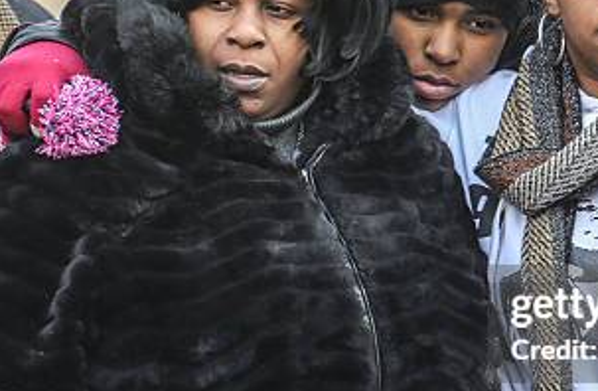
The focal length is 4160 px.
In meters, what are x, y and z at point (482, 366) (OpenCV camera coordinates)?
(0.30, 0.28, 6.77)

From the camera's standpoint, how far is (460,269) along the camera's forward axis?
6.78 metres

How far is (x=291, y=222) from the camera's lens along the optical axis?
637 cm

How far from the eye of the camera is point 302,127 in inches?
266

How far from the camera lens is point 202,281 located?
20.3 feet

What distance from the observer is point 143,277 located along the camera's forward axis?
6.12 metres

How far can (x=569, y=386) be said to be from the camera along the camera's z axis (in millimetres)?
6837

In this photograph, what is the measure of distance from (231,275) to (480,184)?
1.17m

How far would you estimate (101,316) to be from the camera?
6105 mm

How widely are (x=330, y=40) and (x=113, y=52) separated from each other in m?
0.48

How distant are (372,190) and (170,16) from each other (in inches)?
23.0

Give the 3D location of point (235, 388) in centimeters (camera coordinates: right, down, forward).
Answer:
(-9, 28, 616)

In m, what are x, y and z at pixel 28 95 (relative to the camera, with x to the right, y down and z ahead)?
(-0.41, -0.15, 6.25)

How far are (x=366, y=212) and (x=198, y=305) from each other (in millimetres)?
577

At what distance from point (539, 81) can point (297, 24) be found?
745 millimetres

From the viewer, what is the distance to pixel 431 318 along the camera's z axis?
6.65 m

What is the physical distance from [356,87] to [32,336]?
1.03m

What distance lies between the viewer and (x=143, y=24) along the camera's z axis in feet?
20.5

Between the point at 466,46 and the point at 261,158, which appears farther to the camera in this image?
the point at 466,46

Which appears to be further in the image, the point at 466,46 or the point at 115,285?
the point at 466,46
